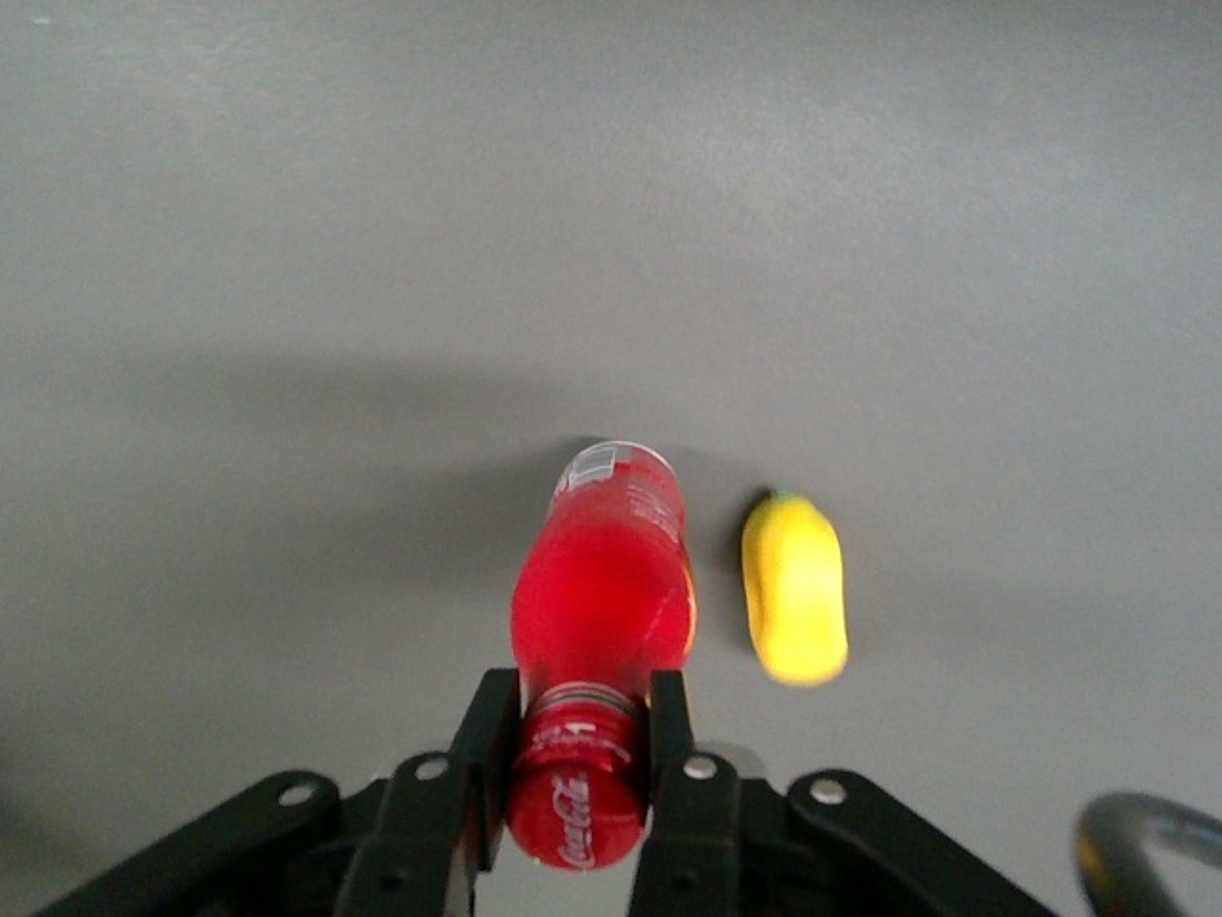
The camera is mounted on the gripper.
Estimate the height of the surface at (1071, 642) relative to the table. 0.0 inches.
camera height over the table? 12.9 inches.
